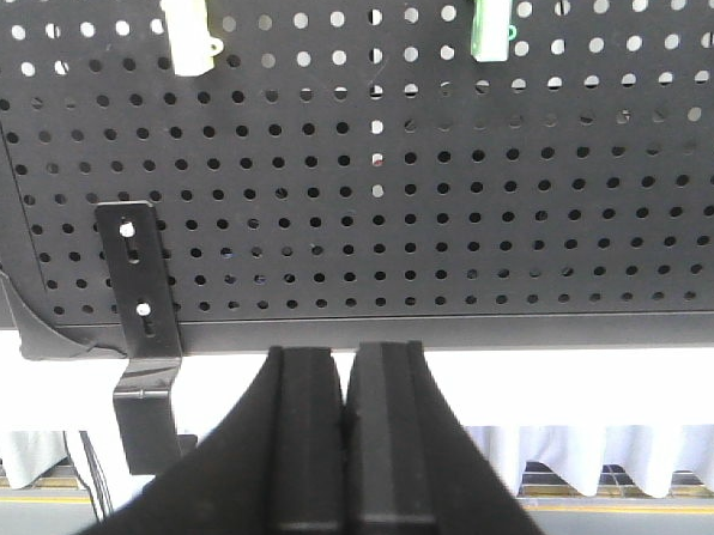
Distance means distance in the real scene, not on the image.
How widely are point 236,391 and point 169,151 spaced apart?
13.2 centimetres

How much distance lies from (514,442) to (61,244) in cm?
109.1

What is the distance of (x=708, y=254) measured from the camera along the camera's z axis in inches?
12.06

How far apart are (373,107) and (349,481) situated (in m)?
0.222

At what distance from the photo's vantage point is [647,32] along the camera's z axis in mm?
260

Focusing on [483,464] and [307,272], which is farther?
[307,272]

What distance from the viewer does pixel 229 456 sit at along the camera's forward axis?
0.077 meters

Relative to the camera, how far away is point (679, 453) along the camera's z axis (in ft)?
4.239

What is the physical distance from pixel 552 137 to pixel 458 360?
5.12 inches

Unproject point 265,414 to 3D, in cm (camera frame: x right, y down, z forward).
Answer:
(-1.4, 2.2, 8.8)

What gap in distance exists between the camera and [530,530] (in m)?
0.066

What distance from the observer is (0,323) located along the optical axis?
14.30 inches

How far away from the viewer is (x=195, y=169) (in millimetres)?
288

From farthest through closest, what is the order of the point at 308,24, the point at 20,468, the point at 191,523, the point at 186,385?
the point at 20,468 → the point at 186,385 → the point at 308,24 → the point at 191,523

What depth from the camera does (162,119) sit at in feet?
0.908

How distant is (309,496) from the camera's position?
0.074 m

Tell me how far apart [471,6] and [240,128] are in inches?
4.72

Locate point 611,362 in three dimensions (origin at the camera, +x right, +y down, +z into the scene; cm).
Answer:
(13.7, 5.1, 32.7)

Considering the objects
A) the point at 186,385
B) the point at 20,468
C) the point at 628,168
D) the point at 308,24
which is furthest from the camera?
the point at 20,468

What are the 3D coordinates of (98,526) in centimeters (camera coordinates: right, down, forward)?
(-2.7, 2.7, 6.4)

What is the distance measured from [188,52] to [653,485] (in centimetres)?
134.9

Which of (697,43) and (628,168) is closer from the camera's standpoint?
(697,43)
